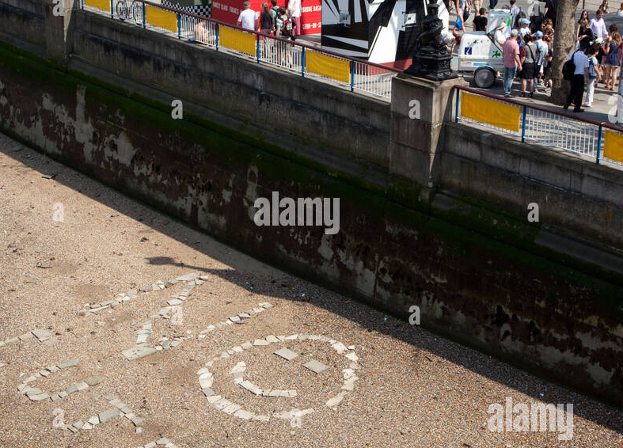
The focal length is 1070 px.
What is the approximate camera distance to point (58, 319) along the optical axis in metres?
19.0

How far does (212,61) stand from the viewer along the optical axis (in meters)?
22.2

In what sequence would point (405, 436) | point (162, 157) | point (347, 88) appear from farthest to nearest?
1. point (162, 157)
2. point (347, 88)
3. point (405, 436)

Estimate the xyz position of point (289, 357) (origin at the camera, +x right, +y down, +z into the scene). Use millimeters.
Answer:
(-364, 2191, 17448)

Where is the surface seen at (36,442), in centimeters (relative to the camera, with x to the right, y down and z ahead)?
(-406, 324, 1563)

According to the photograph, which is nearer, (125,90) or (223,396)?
(223,396)

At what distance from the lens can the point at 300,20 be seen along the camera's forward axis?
27.5 meters

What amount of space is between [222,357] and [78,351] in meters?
2.50

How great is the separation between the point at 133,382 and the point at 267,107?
6.64 meters

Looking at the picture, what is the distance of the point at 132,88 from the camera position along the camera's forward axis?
24342 mm

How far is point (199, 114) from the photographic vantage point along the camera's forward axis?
2269cm

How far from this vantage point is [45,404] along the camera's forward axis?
1655cm

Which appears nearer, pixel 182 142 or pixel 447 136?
pixel 447 136

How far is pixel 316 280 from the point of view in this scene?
20.3 metres

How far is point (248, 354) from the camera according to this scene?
17.6 m

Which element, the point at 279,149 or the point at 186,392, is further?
the point at 279,149

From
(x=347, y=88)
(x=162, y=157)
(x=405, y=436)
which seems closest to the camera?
(x=405, y=436)

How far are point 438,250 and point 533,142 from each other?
253 cm

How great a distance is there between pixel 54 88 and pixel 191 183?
5.87m

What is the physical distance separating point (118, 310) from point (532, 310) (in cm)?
741

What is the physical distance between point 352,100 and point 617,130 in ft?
17.4

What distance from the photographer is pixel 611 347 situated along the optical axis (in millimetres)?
15827

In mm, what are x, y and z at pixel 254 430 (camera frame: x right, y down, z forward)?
(-842, 3046, 15662)
